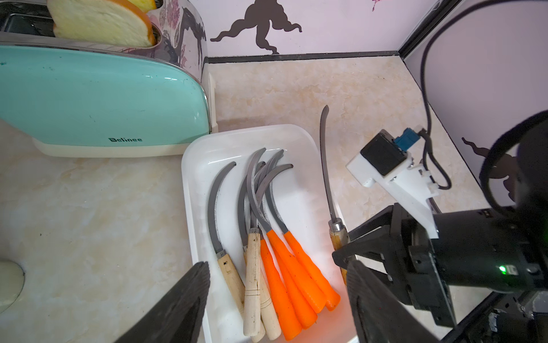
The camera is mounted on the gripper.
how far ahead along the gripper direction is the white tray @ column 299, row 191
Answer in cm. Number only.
28.2

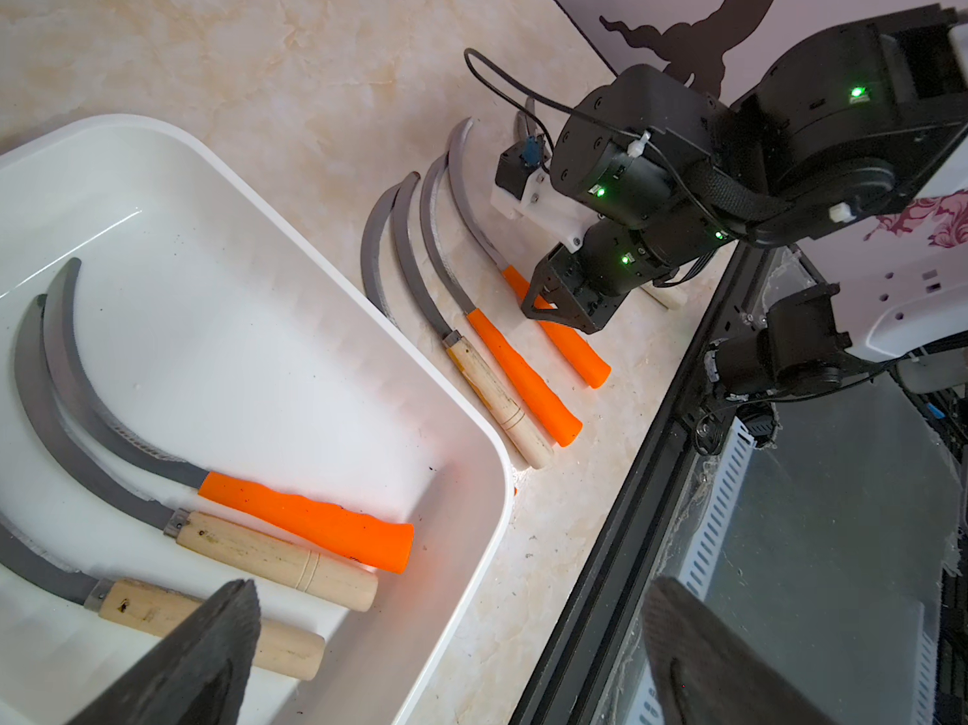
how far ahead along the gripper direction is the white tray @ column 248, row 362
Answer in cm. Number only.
22.1

